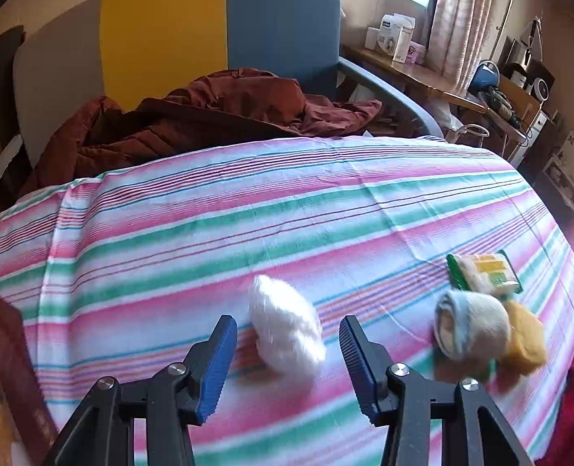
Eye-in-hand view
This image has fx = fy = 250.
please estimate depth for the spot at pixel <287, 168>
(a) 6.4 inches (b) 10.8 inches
(b)
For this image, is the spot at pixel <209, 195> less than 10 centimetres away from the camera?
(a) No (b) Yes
(a)
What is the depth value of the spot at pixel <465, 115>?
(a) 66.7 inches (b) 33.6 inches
(b)
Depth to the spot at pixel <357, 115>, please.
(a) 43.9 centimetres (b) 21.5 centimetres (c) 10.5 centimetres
(a)
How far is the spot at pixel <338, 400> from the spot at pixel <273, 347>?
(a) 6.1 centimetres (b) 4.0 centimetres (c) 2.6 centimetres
(a)
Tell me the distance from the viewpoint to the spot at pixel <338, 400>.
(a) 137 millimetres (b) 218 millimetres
(a)
